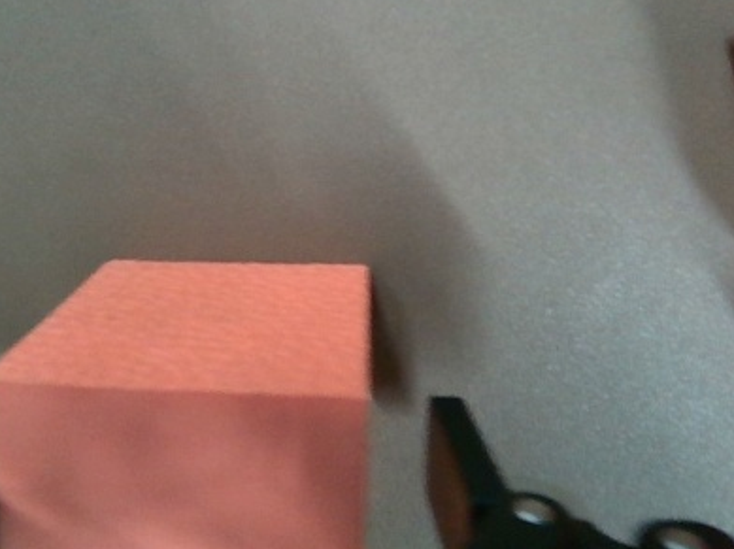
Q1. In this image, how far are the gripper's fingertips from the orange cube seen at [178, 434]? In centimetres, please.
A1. 6.1

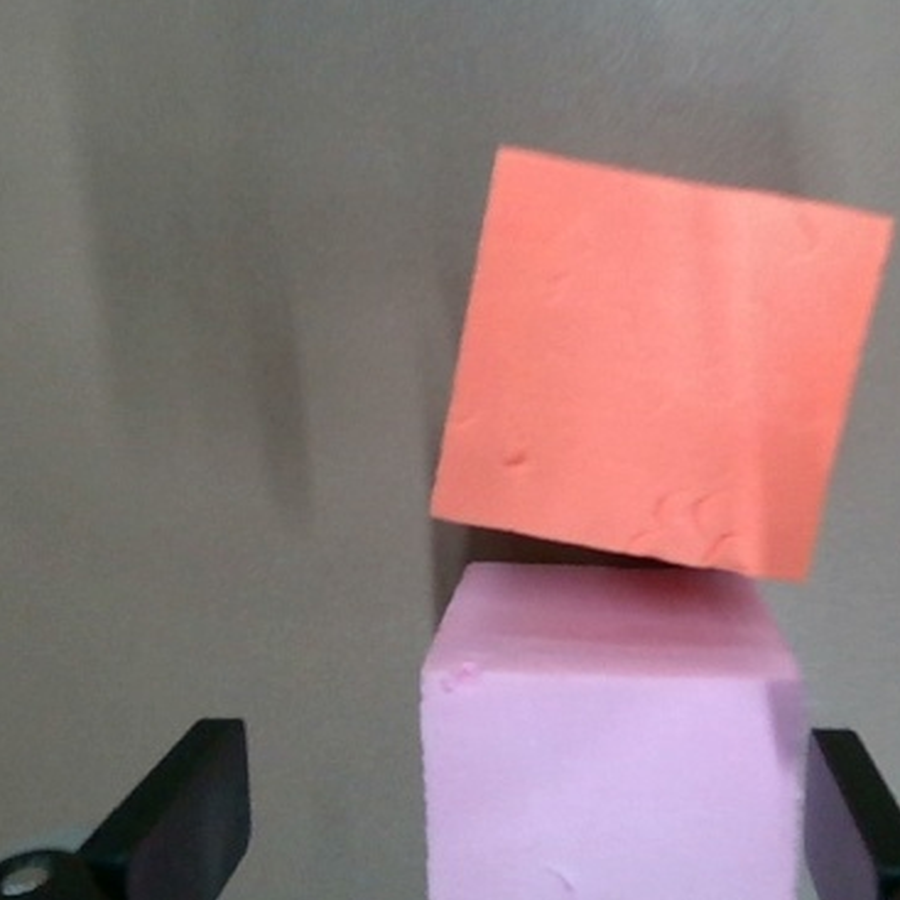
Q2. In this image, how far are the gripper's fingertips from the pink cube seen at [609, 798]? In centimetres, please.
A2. 1.6

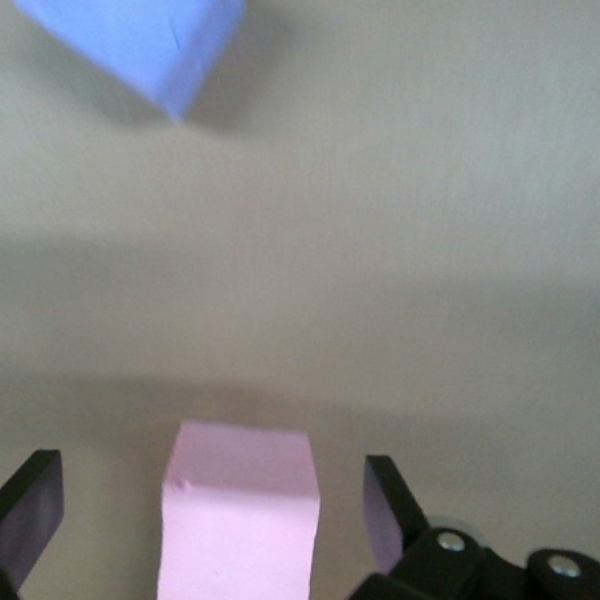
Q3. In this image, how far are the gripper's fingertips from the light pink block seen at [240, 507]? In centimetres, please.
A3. 4.4

